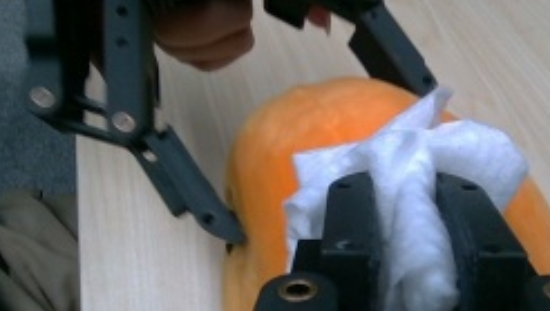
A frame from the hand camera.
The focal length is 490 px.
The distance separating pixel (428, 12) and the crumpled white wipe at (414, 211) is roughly three hundred thirty millimetres.
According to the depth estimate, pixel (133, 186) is two hundred eighty millimetres from the camera.
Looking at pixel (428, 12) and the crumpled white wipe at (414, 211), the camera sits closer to the crumpled white wipe at (414, 211).
